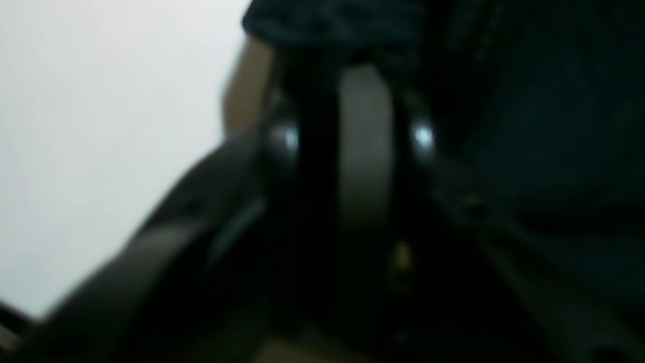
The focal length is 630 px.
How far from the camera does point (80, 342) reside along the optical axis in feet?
0.207

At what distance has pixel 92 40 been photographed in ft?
0.459

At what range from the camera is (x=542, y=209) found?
0.140 m

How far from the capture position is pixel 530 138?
0.143 meters

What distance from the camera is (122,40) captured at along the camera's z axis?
0.140 meters

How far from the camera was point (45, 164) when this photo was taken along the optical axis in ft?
0.442

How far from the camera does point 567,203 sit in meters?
0.141
